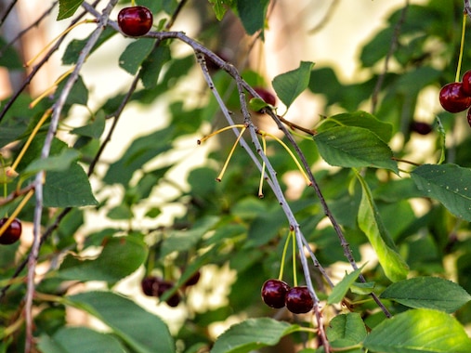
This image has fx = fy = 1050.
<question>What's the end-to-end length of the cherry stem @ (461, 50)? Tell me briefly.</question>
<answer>Approximately 1.4 inches.</answer>
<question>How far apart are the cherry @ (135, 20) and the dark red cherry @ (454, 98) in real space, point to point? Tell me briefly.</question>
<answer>That's roughly 6.7 inches.</answer>
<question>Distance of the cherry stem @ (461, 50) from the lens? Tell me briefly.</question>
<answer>Somewhere near 21.6 inches.</answer>
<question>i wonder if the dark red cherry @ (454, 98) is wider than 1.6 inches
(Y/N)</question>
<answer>N</answer>
